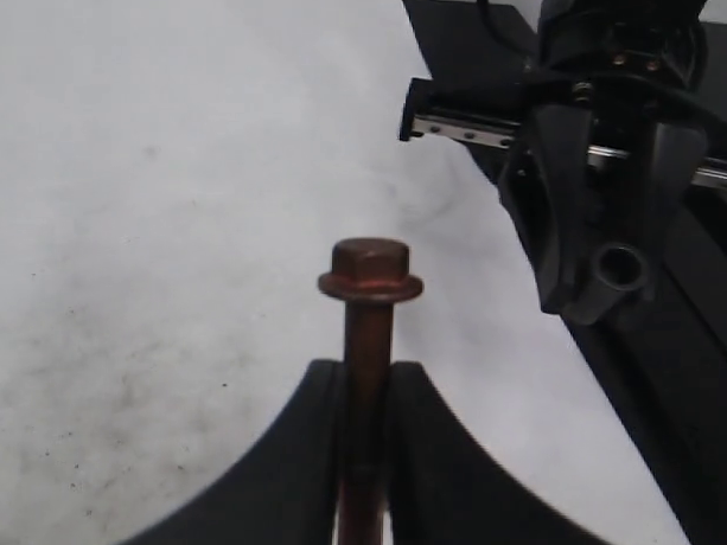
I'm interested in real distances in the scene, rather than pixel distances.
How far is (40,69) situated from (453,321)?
0.383m

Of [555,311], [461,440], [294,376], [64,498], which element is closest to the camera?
[461,440]

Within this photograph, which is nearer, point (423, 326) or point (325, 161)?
point (423, 326)

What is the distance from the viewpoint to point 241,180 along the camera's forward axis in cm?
42.0

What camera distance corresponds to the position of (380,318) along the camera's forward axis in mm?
106

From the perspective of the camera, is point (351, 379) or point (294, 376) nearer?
point (351, 379)

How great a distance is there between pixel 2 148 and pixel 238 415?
0.851 ft

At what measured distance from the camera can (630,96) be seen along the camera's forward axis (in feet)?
0.746

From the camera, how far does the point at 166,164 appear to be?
1.369 ft

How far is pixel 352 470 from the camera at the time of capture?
4.50 inches

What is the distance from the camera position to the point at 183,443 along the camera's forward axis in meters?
0.285

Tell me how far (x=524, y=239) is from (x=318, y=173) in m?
0.238

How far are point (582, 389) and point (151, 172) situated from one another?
0.315 m

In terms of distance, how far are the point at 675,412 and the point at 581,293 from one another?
7.70 inches

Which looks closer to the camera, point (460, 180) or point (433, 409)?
point (433, 409)

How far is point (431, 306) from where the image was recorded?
371 millimetres

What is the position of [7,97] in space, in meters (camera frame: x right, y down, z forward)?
(-0.265, -0.131, 0.434)

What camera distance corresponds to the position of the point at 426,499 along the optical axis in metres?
0.073

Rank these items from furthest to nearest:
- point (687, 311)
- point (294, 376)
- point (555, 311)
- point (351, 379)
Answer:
1. point (687, 311)
2. point (294, 376)
3. point (555, 311)
4. point (351, 379)

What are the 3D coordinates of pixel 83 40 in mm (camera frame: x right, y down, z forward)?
(-243, -202, 504)

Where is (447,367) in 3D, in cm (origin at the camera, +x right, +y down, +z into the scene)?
(4.9, 5.5, 34.1)

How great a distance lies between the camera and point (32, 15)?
0.516 metres

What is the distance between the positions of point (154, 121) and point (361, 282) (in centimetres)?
39.7
